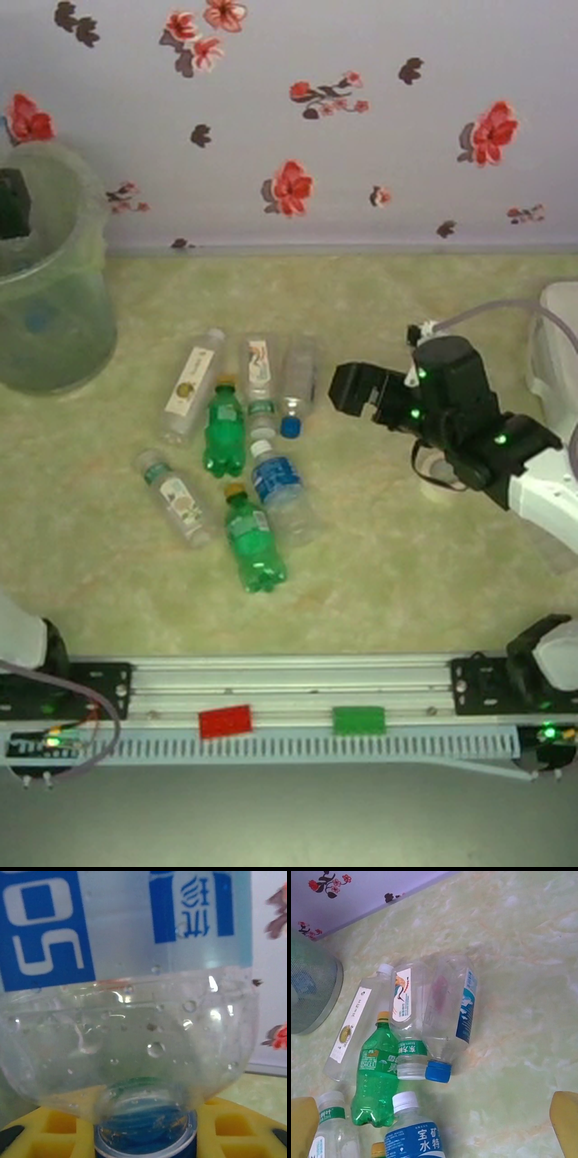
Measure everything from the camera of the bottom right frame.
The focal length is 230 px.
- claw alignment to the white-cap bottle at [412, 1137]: 2 centimeters left; 15 centimeters down
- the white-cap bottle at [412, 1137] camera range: 24 centimeters
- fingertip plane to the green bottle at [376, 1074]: 18 centimeters
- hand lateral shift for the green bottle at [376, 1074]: 7 centimeters left
